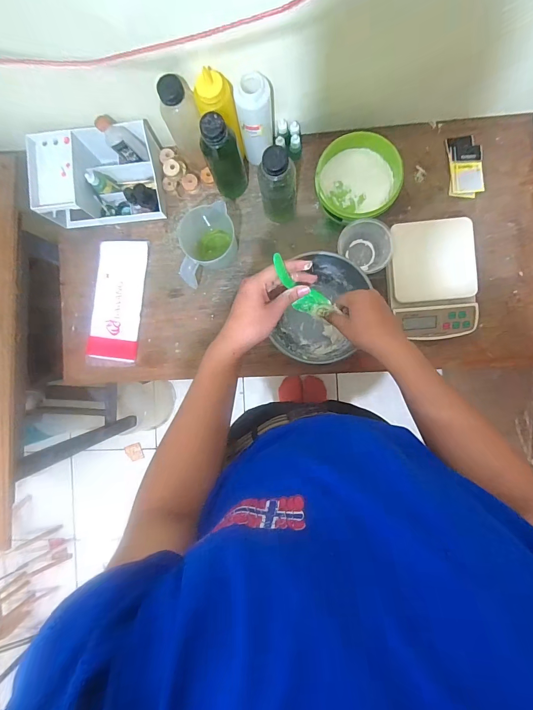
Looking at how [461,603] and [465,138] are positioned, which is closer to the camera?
[461,603]

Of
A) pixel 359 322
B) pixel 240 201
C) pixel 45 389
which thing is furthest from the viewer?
pixel 45 389

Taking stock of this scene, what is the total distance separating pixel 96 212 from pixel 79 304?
20.0 cm

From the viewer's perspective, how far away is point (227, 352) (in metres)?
0.445

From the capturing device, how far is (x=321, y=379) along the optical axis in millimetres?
1394

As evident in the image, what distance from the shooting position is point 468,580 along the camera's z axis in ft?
0.642

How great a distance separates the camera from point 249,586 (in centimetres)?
21.1

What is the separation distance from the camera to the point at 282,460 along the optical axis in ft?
1.253

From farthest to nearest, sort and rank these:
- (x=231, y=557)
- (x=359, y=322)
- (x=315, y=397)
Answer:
(x=315, y=397), (x=359, y=322), (x=231, y=557)

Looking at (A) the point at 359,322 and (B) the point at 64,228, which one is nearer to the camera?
(A) the point at 359,322

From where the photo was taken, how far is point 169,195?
705 millimetres

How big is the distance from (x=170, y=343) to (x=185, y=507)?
1.296ft

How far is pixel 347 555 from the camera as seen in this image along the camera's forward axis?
0.743 feet

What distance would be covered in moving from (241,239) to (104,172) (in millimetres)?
311

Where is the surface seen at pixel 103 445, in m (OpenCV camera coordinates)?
(-0.670, 0.373, 1.385)

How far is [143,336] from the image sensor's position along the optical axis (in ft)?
2.359

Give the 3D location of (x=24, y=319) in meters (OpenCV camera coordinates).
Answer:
(-0.519, -0.076, 0.722)

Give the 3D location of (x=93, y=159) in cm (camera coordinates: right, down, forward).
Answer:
(-35.4, -40.2, 69.3)

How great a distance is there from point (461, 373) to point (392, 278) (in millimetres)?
496

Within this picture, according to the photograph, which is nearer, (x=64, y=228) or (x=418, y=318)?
(x=418, y=318)

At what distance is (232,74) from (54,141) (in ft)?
1.213

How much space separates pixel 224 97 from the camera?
54.8 cm

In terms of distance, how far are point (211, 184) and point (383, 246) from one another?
0.377 m
